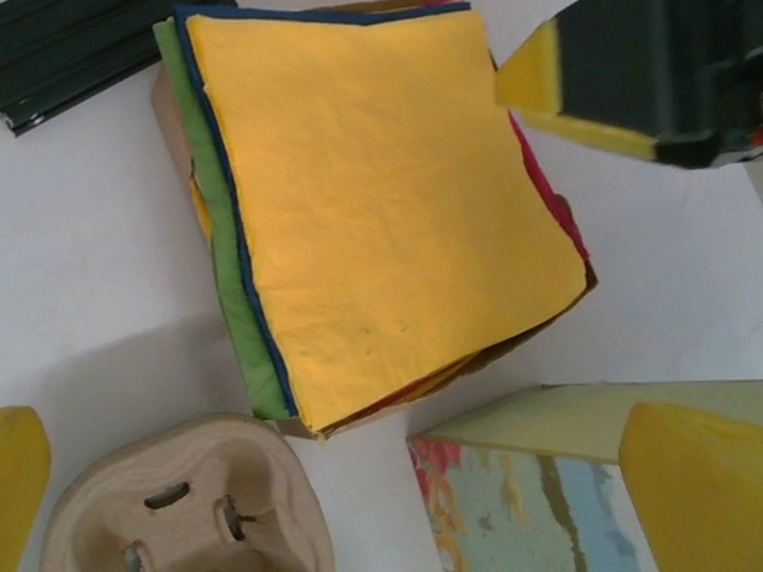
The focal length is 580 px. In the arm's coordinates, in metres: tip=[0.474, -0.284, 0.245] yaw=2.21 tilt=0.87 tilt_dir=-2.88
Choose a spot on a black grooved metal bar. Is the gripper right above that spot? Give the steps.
Black grooved metal bar: at (48, 47)
Going straight down, the gripper lands at: (175, 431)
Offset right in the picture ≈ -0.075 m
Offset up in the picture ≈ 0.190 m
Picture right, in the arm's axes = (cos(yaw), sin(yaw)) = (cos(2.21), sin(2.21)) = (-0.597, 0.803)
Picture up, in the arm's axes = (-sin(yaw), cos(yaw)) = (-0.803, -0.597)
Move = offset right × picture right + offset up × picture up = -0.075 × (-0.597, 0.803) + 0.190 × (-0.803, -0.597) = (-0.108, -0.174) m
Goal = tip + move = (0.474, -0.284) + (-0.108, -0.174) = (0.366, -0.458) m
Distance to move = √((-0.108)² + (-0.174)²) = 0.205 m
Lined up (within 0.02 m)? 0.205 ≥ 0.02, so no
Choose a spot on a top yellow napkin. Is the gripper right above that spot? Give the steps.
Top yellow napkin: at (407, 247)
Going straight down, the gripper lands at: (175, 431)
Offset right in the picture ≈ 0.114 m
Offset up in the picture ≈ 0.091 m
Picture right, in the arm's axes = (cos(yaw), sin(yaw)) = (cos(2.21), sin(2.21)) = (-0.597, 0.803)
Picture up, in the arm's axes = (-sin(yaw), cos(yaw)) = (-0.803, -0.597)
Move = offset right × picture right + offset up × picture up = 0.114 × (-0.597, 0.803) + 0.091 × (-0.803, -0.597) = (-0.141, 0.037) m
Goal = tip + move = (0.474, -0.284) + (-0.141, 0.037) = (0.333, -0.247) m
Distance to move = √((-0.141)² + 0.037²) = 0.146 m
Lined up (within 0.02 m)? 0.146 ≥ 0.02, so no
